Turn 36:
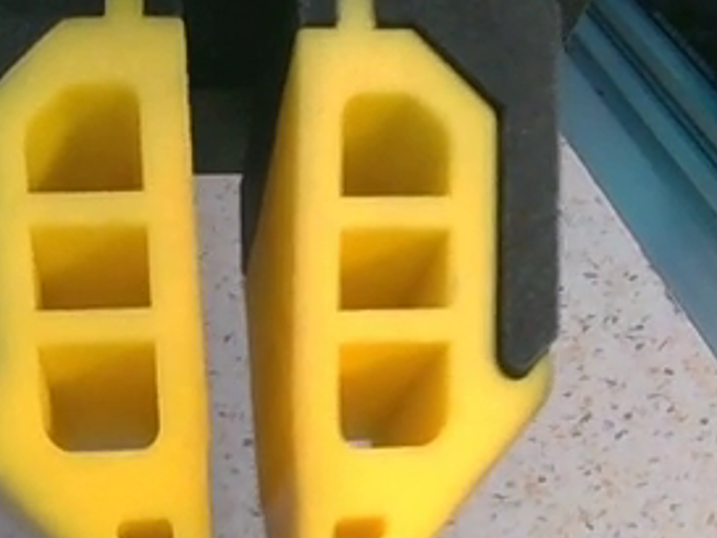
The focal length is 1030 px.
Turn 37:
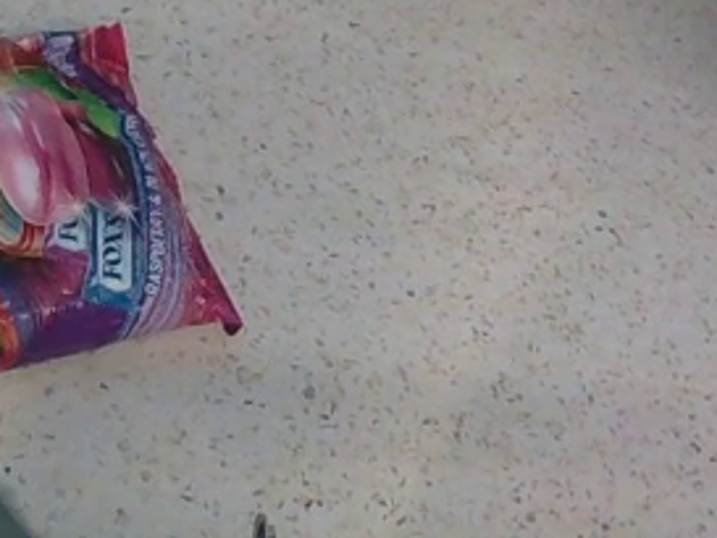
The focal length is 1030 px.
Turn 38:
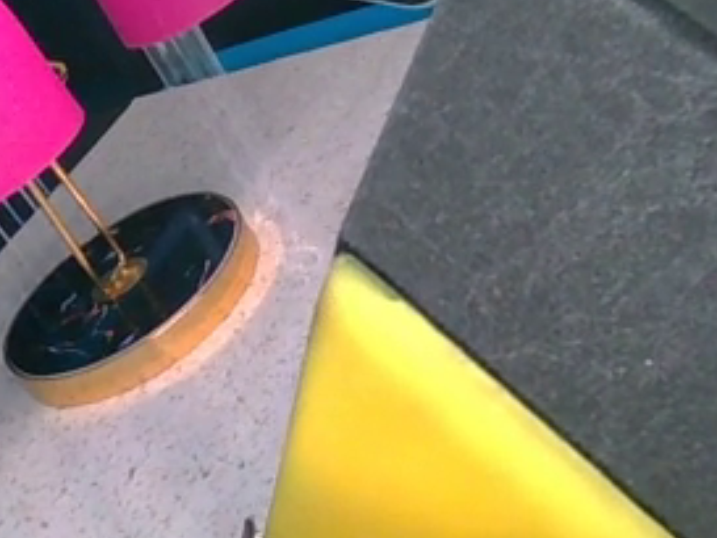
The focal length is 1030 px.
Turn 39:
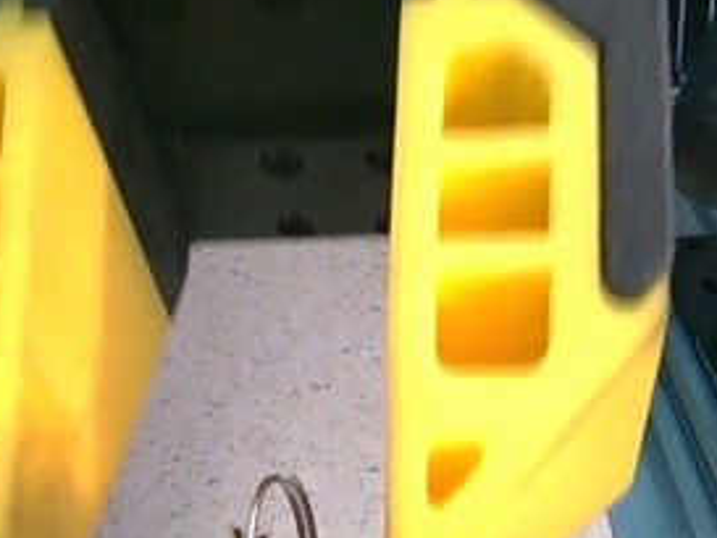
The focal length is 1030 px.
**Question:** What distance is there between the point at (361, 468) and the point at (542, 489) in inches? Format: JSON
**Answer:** {"result_in": 13}

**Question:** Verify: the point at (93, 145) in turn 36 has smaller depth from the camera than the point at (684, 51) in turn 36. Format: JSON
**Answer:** {"result": true}

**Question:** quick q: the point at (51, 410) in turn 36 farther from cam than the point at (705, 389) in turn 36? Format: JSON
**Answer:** {"result": false}

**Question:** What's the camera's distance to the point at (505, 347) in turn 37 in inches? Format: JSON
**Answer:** {"result_in": 15}

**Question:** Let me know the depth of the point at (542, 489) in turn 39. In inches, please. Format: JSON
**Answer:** {"result_in": 4}

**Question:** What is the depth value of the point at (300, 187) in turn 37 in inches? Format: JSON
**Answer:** {"result_in": 15}

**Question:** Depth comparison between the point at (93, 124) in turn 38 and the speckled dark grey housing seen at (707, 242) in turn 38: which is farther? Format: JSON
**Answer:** {"result": "point at (93, 124) in turn 38"}

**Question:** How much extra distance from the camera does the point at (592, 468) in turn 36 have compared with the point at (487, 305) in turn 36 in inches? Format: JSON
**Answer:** {"result_in": 9}

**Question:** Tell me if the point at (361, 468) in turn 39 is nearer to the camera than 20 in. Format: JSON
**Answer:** {"result": true}

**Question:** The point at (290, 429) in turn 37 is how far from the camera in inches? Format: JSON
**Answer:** {"result_in": 13}

